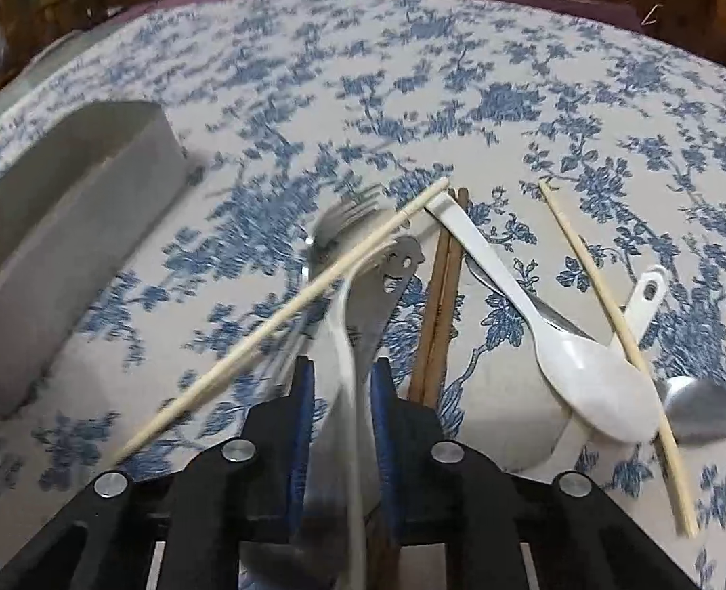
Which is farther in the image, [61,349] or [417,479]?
[61,349]

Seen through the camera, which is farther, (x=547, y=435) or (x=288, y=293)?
(x=288, y=293)

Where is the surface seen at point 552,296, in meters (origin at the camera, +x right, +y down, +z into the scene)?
(0.085, 0.002, 0.173)

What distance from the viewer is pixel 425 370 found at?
15.8cm

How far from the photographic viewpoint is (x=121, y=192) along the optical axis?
192mm

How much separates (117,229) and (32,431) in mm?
119

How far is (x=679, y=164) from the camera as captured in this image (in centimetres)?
21.8

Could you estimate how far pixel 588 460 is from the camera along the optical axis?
5.14 inches

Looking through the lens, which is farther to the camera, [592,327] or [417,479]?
[592,327]

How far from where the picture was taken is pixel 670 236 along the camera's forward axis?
184 mm

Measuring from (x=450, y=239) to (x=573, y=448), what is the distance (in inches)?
4.31

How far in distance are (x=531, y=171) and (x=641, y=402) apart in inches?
5.83

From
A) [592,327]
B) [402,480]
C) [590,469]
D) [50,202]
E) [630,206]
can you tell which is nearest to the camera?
[402,480]

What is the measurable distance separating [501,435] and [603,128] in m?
0.231

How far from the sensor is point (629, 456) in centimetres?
12.8

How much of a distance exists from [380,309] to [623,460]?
12.0cm

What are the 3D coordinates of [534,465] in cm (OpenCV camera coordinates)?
(6.2, 6.2, 13.4)

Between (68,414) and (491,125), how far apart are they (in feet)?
0.971

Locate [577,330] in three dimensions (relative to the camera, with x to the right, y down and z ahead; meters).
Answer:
(0.091, 0.016, 0.160)

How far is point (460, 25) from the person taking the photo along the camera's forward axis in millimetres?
369

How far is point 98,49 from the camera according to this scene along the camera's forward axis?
20.52 inches

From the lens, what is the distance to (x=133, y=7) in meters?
1.224

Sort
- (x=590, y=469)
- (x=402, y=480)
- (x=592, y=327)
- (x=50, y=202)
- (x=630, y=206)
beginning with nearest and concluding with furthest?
(x=402, y=480) < (x=590, y=469) < (x=592, y=327) < (x=630, y=206) < (x=50, y=202)
